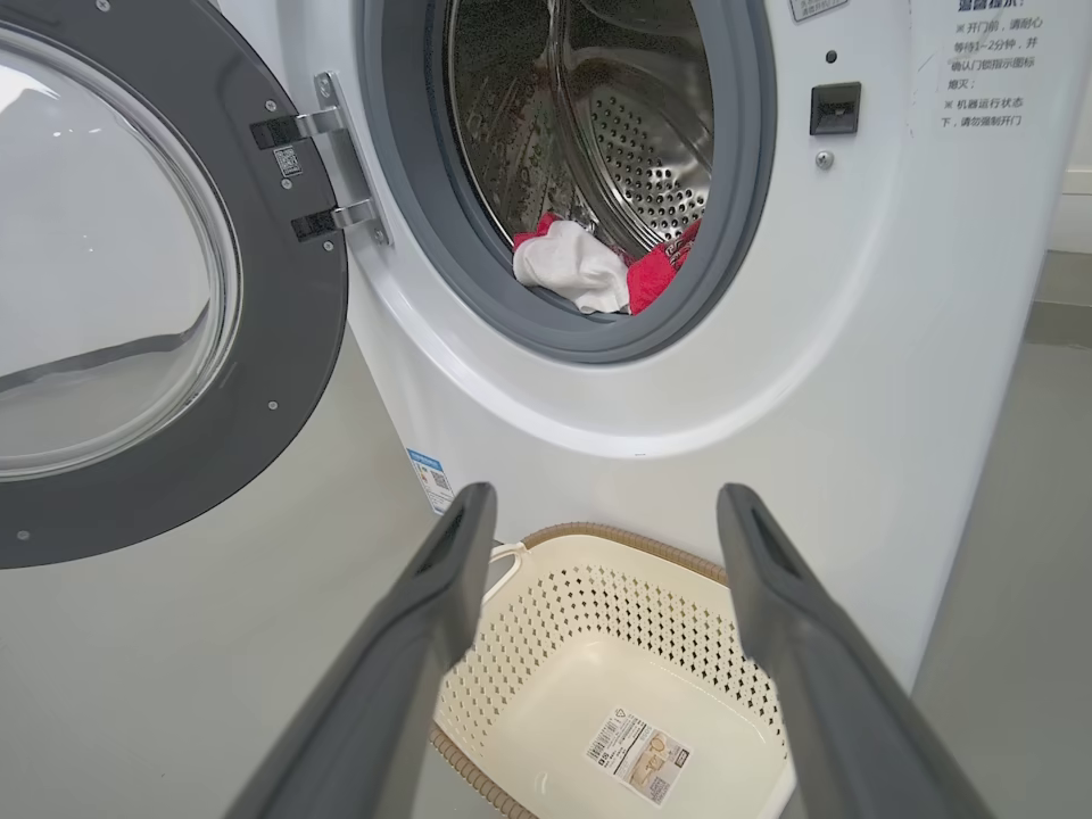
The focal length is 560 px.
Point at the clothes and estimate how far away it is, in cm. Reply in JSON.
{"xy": [590, 269], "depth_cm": 49.9}
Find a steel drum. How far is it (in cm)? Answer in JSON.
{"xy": [646, 148], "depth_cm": 71.6}
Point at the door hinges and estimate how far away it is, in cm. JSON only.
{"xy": [346, 164], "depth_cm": 48.1}
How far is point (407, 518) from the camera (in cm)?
84.0
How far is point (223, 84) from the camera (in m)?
0.405
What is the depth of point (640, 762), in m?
0.493
